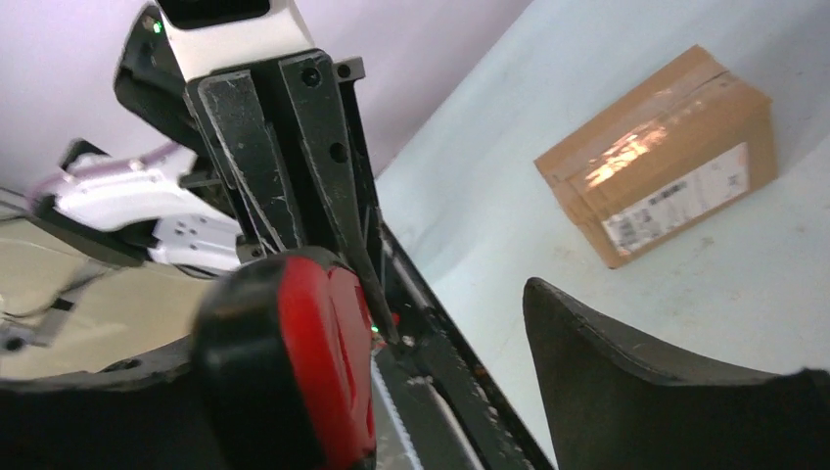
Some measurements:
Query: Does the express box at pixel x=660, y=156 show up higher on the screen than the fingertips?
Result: yes
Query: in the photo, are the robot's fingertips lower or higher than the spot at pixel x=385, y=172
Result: lower
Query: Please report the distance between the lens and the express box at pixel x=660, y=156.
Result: about 35.7 centimetres
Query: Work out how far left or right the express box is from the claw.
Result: 20.7 centimetres right
